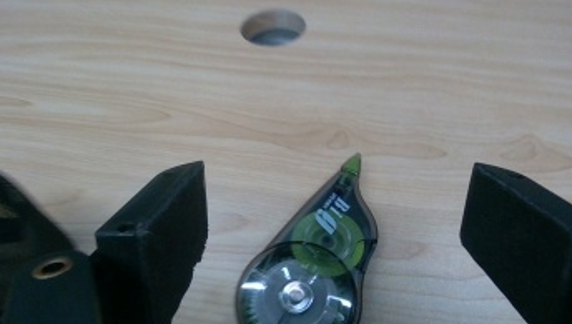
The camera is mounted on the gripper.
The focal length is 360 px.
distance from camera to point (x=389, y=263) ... 6.2 in
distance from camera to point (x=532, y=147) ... 7.5 in
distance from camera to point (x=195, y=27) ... 11.3 in
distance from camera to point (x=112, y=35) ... 11.3 in
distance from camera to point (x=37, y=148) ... 8.6 in
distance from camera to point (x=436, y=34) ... 10.2 in
